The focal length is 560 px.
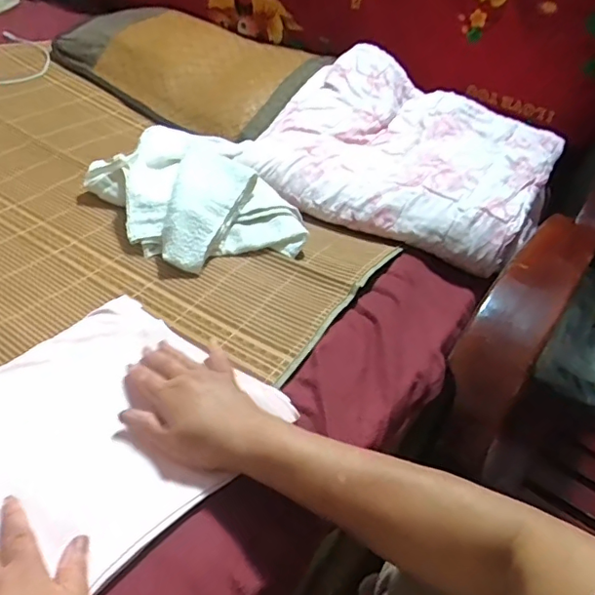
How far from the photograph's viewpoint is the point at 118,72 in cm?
110.9

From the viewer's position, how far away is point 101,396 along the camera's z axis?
1.779 ft

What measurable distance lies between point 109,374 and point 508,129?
74.5 centimetres

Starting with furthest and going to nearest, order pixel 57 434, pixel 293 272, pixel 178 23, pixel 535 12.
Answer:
pixel 178 23, pixel 535 12, pixel 293 272, pixel 57 434

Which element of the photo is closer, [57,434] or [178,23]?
[57,434]

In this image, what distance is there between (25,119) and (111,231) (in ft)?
1.43

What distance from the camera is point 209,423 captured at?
47.2cm

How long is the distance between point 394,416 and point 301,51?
0.83 meters

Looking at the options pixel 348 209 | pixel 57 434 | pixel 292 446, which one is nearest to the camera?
pixel 292 446

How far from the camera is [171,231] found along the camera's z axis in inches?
27.87

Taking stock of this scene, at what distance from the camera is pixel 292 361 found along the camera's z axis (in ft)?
1.96

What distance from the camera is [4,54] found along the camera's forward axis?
1164mm

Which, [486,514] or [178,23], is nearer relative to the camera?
[486,514]

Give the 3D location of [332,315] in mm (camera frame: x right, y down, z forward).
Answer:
(40, 21, 647)

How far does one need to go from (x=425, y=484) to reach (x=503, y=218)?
0.45 metres

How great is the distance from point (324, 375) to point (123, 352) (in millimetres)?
210

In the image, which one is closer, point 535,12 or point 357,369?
point 357,369

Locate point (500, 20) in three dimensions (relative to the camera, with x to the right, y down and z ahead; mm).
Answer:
(368, -500, 1005)

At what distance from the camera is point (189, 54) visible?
1086 millimetres

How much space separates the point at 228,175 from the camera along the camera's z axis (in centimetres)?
75.4

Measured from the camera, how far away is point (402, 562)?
408 mm

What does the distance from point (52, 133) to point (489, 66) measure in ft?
2.85

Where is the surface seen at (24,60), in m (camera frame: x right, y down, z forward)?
(-0.569, -0.494, 1.161)
